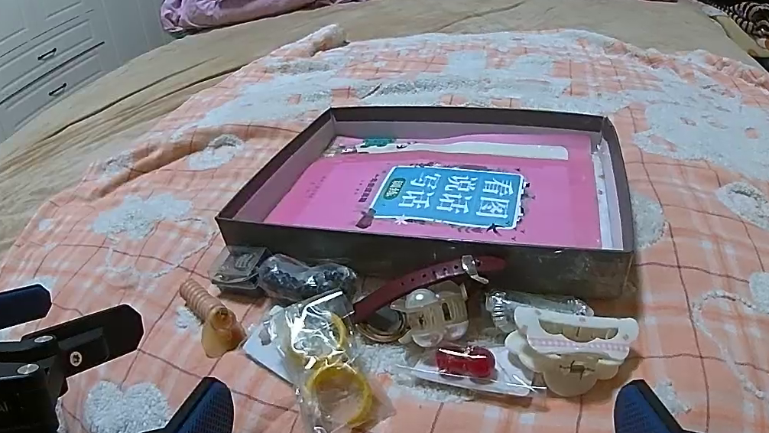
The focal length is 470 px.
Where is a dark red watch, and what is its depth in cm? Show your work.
Position in the image: (477, 267)
Edges: (353, 307), (502, 259)
Apparent size = sqrt((502 - 353)^2 + (307 - 259)^2) = 157 px
True size: about 9.9 cm
Depth = focal length * true size / apparent size = 470 * 9.9 / 157 = 29.6 cm
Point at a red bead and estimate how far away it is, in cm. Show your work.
Position in the image: (465, 360)
Edges: (435, 360), (495, 363)
Apparent size = sqrt((495 - 435)^2 + (363 - 360)^2) = 60 px
True size: about 3.4 cm
Depth = focal length * true size / apparent size = 470 * 3.4 / 60 = 26.6 cm
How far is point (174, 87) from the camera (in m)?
0.874
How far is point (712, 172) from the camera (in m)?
0.400
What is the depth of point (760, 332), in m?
0.250
